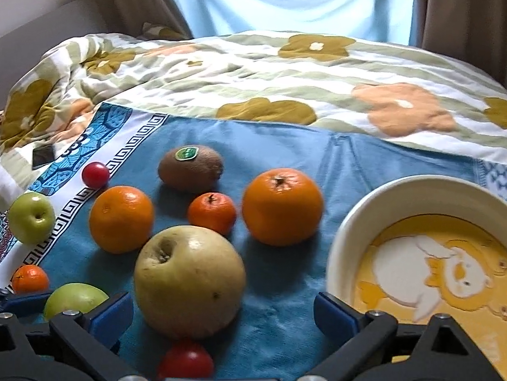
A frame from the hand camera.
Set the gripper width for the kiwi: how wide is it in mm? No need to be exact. Roughly 45 millimeters.
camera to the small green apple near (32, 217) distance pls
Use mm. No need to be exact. Roughly 265 millimeters.
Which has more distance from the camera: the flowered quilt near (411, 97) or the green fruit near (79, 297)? The flowered quilt.
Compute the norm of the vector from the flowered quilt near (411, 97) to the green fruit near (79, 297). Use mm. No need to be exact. Roughly 877 millimeters.
